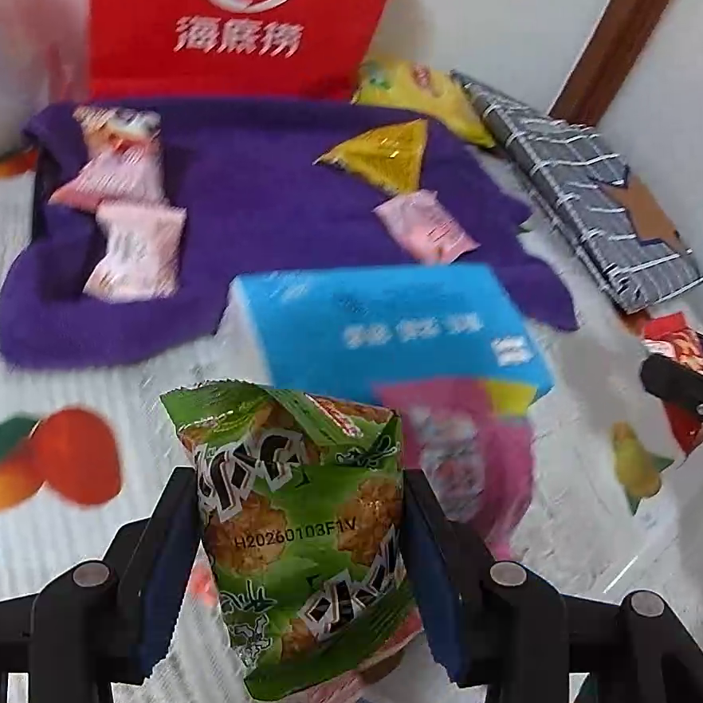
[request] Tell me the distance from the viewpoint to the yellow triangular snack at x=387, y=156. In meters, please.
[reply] 0.350
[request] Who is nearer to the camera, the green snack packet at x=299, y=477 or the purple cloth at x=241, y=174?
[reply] green snack packet
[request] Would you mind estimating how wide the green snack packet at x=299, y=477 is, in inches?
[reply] 1.7
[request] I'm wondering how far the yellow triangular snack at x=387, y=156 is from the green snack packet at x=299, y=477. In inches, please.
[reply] 12.4
